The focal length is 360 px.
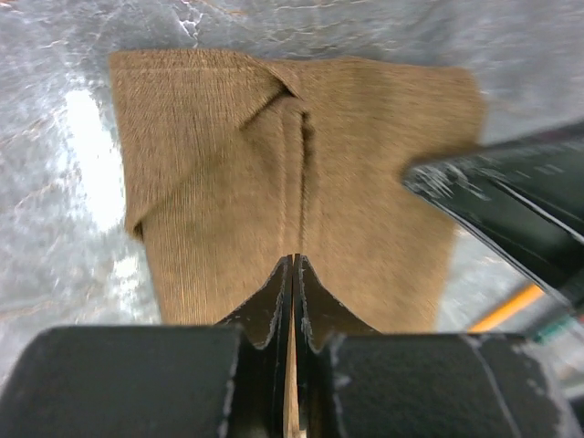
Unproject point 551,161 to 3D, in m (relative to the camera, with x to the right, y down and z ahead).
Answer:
(0.096, -0.022, 0.134)

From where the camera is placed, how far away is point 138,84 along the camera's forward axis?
14.4 cm

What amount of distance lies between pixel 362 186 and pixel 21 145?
152 mm

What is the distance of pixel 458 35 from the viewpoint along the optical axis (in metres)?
0.180

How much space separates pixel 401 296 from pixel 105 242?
0.519ft

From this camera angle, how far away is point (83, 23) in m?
0.137

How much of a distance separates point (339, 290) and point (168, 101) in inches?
5.13

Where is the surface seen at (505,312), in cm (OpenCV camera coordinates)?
(15.3, 6.8, 26.1)

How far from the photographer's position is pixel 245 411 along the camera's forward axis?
4.1 centimetres

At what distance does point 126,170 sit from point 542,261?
17.9 centimetres

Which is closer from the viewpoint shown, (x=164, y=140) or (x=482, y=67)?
(x=164, y=140)

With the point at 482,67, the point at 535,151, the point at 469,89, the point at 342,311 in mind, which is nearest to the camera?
the point at 342,311

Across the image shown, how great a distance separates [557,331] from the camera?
0.278 meters

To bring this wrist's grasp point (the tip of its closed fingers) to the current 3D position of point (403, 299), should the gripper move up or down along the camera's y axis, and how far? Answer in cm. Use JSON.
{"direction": "down", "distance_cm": 2.7}

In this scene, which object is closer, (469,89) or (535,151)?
(535,151)

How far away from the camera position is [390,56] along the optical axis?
0.175 meters

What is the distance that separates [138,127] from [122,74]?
0.021 meters

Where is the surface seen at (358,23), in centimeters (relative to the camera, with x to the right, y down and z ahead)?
(2.8, -9.2, 16.5)

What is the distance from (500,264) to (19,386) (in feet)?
0.897

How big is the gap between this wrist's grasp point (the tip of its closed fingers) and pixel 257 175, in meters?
0.048

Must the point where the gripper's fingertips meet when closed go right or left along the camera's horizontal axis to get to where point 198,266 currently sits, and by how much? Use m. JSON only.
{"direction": "left", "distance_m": 0.047}

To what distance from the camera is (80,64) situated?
0.142 meters

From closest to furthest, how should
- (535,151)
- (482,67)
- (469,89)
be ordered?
1. (535,151)
2. (469,89)
3. (482,67)

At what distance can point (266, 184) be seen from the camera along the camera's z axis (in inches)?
6.81

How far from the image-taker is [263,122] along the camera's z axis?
0.532 ft

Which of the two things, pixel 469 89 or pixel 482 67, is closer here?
pixel 469 89

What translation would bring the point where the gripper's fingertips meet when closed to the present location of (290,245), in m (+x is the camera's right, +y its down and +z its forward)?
(-0.002, -0.006, 0.038)
